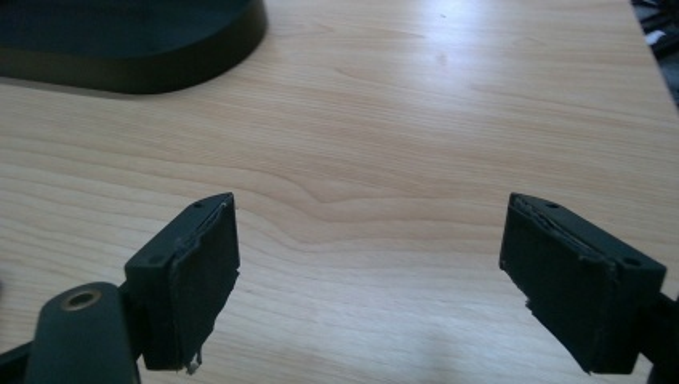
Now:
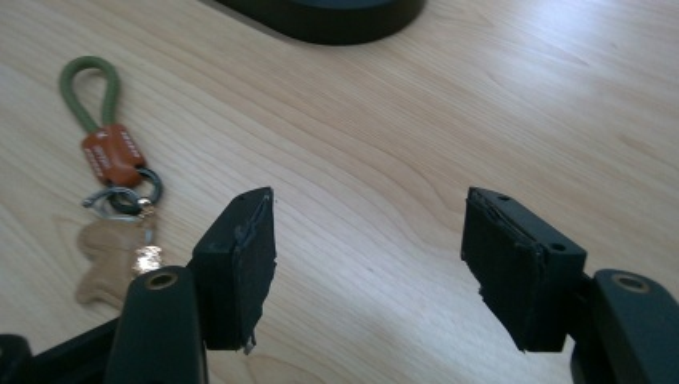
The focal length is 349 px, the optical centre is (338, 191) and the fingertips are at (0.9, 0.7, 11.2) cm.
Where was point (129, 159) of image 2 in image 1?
out of view
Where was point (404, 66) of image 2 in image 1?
[255, 87]
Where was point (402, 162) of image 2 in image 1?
[266, 173]
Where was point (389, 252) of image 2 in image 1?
[267, 265]
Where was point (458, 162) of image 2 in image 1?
[323, 155]
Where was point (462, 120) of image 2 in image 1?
[319, 116]
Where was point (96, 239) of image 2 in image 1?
out of view
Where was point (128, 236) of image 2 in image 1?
out of view
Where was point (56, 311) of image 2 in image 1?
out of view
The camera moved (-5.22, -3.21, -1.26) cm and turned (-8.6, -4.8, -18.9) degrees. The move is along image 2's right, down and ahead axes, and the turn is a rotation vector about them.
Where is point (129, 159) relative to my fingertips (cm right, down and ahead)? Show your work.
Same point in image 1: out of view, so can't triangulate
Estimated depth ≈ 19.1 cm
Right of the camera ≈ -11.6 cm
Down from the camera ≈ -1.8 cm
From the fingertips = (right, down, depth) - fingertips = (-11.6, -1.8, 19.1) - (0.9, 0.7, 11.2) = (-12.5, -2.5, 7.9) cm
Between the fingers? no
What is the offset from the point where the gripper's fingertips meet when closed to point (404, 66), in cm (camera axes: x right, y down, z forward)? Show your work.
Same point in image 1: (255, 87)
Lens distortion: small
With the camera's turn undone = (255, 87) rotated by (8.6, 4.8, 18.9) degrees = (329, 11)
Parallax in x = 329 - 404 = -75 px
Pixels from centre = 329 - 338 = -9 px
Depth = (focal length * move right - pixels from centre * move ahead) / parallax = (349 * (-5.22) - (-9) * (-1.26)) / (-75) = (-1821.78 - 11.34) / (-75) = -1833.12 / (-75) = 24.4 cm
Right of the camera = (x - centre x) * depth / focal length = (404 - 338) * 24.4 / 349 = 4.6 cm
Down from the camera = (y - centre y) * depth / focal length = (66 - 191) * 24.4 / 349 = -8.7 cm
From the fingertips = (right, down, depth) - fingertips = (4.6, -8.7, 24.4) - (0.9, 0.7, 11.2) = (3.7, -9.4, 13.2) cm
Between the fingers? no
